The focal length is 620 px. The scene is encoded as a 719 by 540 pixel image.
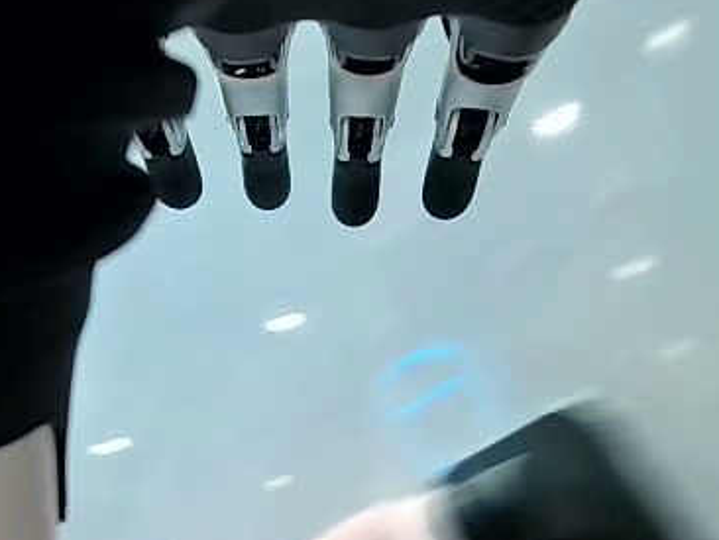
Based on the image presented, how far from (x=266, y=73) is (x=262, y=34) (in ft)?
0.078

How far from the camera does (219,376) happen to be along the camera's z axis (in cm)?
39.2

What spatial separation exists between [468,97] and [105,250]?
0.106 metres

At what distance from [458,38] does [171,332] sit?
0.362m

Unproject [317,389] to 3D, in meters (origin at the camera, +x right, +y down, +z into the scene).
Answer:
(-0.023, 0.066, 0.337)

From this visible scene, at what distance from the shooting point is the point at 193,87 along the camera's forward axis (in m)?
0.084

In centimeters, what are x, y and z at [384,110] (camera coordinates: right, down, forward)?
(0.6, -4.3, 17.8)

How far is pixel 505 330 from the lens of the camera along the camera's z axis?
0.288m

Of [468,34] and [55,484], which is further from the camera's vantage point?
[468,34]

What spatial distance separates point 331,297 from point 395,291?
0.150 feet

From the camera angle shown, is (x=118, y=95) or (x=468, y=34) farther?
(x=468, y=34)

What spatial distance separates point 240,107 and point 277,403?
0.226 meters

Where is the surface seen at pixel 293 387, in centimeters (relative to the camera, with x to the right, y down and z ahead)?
(-3.8, 6.7, 34.8)

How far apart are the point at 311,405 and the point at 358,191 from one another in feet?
0.506

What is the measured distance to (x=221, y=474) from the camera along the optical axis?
1.151ft

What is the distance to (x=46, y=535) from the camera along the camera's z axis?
0.072 meters

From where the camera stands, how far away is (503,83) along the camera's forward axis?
148mm

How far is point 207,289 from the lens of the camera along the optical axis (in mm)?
442

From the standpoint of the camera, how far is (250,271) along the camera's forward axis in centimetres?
42.2

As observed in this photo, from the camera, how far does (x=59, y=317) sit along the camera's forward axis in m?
0.067
